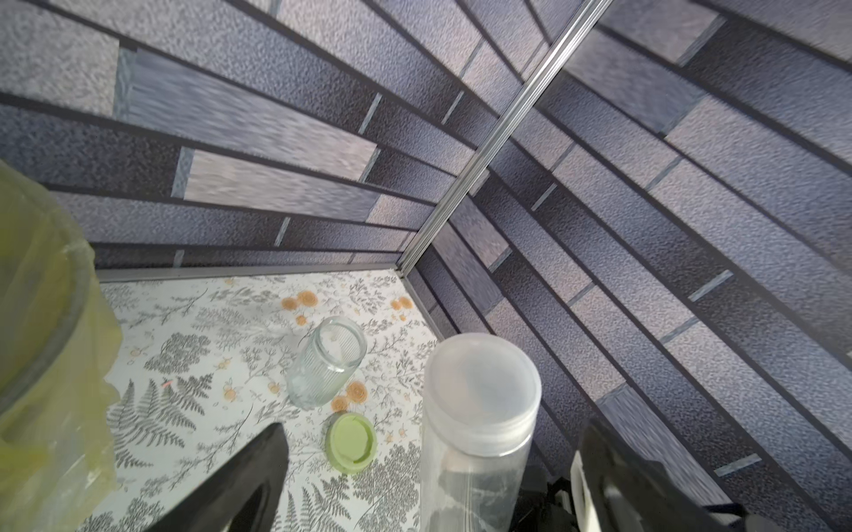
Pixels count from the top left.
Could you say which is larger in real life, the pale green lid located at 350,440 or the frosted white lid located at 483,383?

the pale green lid

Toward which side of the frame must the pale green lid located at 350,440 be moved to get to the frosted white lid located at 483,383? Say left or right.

right

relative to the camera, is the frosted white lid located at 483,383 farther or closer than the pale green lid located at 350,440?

closer

